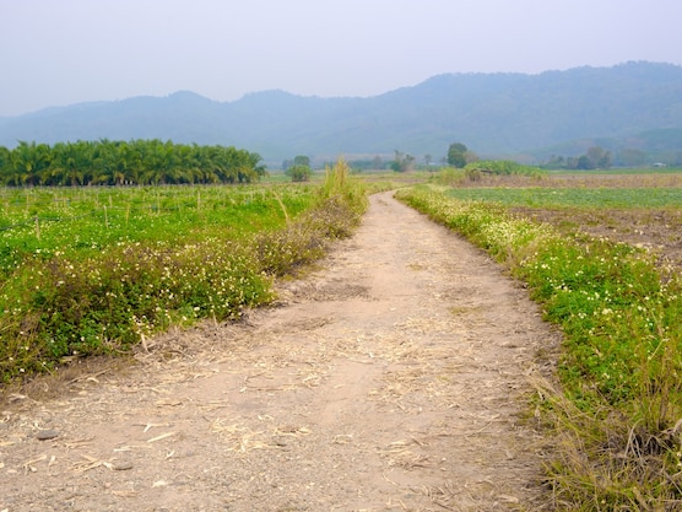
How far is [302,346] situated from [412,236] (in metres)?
11.2

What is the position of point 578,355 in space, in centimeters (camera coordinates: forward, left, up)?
(533, -221, -93)

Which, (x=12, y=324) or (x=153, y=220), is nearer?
(x=12, y=324)

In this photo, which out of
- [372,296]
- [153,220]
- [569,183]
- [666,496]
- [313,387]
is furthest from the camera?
[569,183]

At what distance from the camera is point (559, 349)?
595 cm

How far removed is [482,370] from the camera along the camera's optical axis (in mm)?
5743

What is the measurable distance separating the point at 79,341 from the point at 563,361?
4972 millimetres

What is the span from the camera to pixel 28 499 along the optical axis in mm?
3571

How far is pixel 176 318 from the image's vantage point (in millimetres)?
6866

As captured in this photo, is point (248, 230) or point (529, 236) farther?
point (248, 230)

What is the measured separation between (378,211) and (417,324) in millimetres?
21645

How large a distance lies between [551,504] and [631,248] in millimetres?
8033

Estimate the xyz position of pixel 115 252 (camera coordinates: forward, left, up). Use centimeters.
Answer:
(814, 323, 5)

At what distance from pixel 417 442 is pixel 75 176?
60.7 m

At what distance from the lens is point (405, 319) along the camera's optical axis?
7.63 meters

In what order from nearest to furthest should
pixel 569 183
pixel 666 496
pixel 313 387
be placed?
pixel 666 496
pixel 313 387
pixel 569 183

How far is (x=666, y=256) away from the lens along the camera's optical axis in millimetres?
11456

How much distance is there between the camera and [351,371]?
18.9ft

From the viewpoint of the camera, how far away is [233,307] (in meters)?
7.60

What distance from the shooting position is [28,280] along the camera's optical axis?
7387mm

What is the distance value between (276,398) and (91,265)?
11.1 ft

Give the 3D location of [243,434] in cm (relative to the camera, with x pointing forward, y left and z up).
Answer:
(444, 76, -139)

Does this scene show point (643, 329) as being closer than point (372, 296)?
Yes
